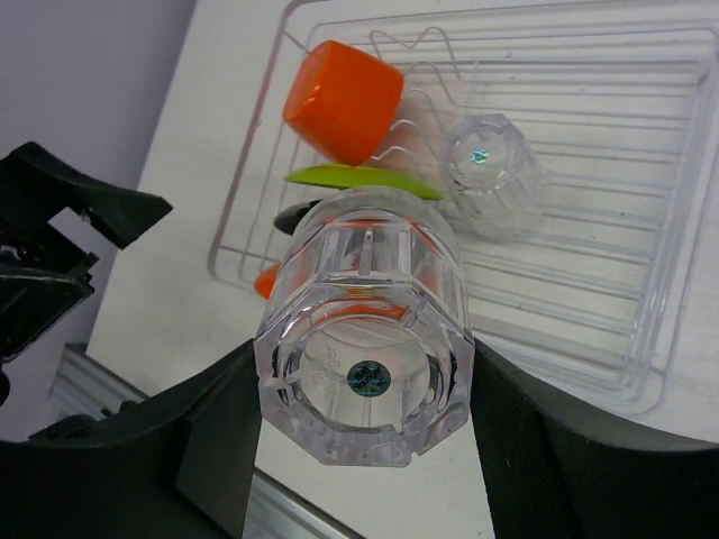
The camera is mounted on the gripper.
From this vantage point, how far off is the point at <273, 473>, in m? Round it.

0.51 metres.

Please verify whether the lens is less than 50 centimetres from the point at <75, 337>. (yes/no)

No.

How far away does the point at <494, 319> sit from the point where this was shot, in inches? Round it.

Its depth is about 16 inches.

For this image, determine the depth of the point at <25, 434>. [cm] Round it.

Roughly 73 centimetres from the viewpoint.

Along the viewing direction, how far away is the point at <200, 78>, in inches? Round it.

Roughly 27 inches.

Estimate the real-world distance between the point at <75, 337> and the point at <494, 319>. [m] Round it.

Roughly 0.72 metres.

